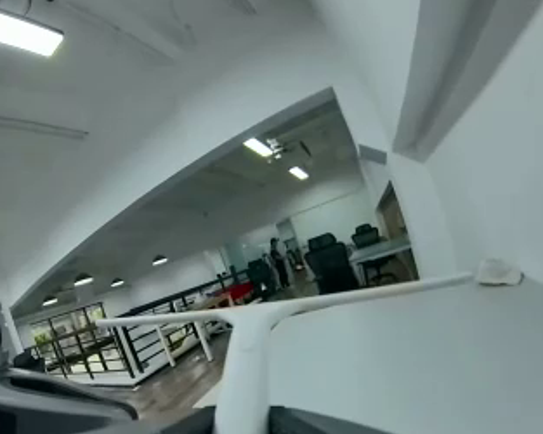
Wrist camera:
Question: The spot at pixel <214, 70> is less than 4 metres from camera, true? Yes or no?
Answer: yes

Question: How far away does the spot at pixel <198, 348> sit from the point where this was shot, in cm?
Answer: 391.2 centimetres

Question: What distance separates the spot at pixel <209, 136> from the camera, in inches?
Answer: 93.9 inches

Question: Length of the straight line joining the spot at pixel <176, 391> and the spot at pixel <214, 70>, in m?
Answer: 3.304 metres

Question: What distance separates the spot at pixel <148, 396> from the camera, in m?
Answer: 2.302 metres

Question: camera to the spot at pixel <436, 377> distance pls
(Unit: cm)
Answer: 38.8 centimetres

